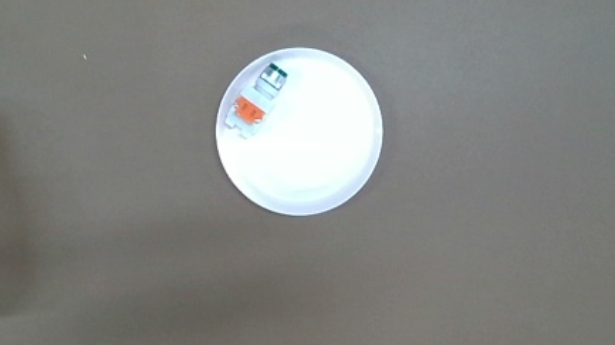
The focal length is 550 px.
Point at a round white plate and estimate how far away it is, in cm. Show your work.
Position in the image: (310, 156)
Opposite edges: (298, 48), (298, 215)
Span in pixels = 215 - 48 = 167 px
Actual span ≈ 18.5 cm
Distance = focal length * actual span / span in pixels = 550 * 18.5 / 167 = 60.9 cm
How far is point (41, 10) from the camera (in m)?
0.615
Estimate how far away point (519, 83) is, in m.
0.616
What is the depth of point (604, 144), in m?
0.622
